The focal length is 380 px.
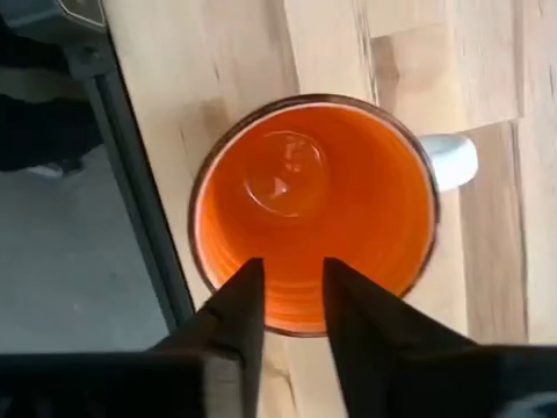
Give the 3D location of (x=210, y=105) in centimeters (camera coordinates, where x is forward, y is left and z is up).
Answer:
(21.4, 3.9, 5.9)

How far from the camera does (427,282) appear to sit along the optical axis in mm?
260

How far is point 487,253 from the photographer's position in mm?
259

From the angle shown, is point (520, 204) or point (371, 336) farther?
point (520, 204)

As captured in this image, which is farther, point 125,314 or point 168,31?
point 125,314

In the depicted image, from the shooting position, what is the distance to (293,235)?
214mm

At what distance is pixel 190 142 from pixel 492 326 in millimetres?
246

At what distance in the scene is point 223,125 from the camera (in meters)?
0.217

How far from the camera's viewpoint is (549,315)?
0.278m

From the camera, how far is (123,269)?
1.055m

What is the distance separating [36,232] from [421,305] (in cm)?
106.8

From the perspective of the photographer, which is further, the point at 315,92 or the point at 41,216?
the point at 41,216

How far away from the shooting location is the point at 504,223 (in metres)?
0.254

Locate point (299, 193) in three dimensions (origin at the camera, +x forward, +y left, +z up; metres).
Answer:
(0.226, -0.012, 0.009)

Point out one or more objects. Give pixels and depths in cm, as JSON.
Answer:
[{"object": "orange mug", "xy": [315, 209], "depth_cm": 22.5}]

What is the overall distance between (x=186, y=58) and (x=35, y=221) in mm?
1010

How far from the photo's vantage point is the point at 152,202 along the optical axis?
0.740 ft

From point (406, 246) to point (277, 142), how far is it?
0.097 metres
